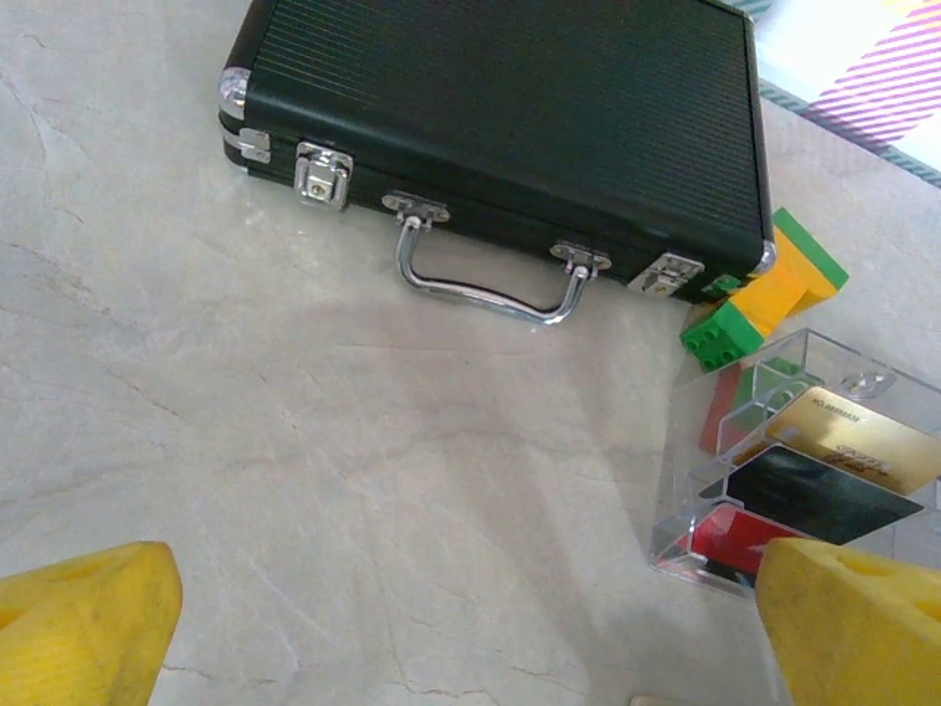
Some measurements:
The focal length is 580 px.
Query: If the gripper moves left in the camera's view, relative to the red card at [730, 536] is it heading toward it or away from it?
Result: Away from it
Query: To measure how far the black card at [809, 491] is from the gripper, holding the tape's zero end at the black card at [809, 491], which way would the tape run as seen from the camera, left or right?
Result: Left
